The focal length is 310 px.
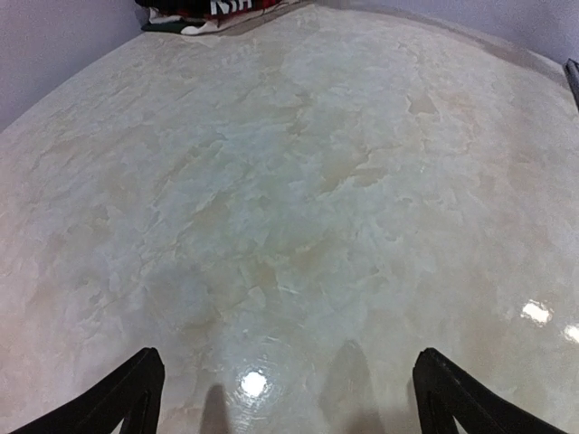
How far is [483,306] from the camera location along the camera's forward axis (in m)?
0.139

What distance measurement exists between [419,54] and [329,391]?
1.199ft

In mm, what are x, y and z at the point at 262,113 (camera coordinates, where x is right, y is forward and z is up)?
(-21, 255, 85)

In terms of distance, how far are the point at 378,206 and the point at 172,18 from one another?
1.565 feet

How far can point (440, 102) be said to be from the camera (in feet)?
0.828

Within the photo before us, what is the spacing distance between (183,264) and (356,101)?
197 millimetres

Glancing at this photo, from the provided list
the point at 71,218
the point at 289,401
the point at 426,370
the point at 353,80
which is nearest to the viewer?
the point at 426,370

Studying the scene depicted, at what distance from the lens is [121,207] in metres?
0.202

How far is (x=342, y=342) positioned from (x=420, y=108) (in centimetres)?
21.0

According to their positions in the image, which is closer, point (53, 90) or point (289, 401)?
point (289, 401)

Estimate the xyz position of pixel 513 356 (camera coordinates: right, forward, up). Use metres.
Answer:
(0.118, 0.119, -0.076)

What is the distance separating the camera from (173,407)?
0.121m

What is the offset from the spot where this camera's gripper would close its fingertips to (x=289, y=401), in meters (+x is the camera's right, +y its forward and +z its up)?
(0.000, 0.029, -0.034)

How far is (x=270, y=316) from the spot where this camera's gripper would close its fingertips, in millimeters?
57

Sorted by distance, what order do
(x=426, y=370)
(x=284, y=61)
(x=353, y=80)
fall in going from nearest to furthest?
(x=426, y=370), (x=353, y=80), (x=284, y=61)

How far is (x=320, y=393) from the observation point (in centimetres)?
12.3

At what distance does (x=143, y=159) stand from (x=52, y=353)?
0.162 meters

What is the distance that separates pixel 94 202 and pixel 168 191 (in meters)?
0.066

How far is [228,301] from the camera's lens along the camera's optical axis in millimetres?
155

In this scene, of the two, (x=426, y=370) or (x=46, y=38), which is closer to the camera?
(x=426, y=370)

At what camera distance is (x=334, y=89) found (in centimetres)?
27.3

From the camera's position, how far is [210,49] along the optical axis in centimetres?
36.3

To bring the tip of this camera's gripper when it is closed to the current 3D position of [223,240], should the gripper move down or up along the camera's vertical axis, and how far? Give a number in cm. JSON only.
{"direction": "up", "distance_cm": 3.6}

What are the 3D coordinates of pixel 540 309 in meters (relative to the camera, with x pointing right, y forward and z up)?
(0.147, 0.131, -0.057)

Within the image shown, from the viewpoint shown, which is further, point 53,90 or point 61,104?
point 53,90

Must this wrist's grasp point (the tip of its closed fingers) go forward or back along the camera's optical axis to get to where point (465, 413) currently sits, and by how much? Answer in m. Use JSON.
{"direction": "back", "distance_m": 0.034}

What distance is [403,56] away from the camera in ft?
1.036
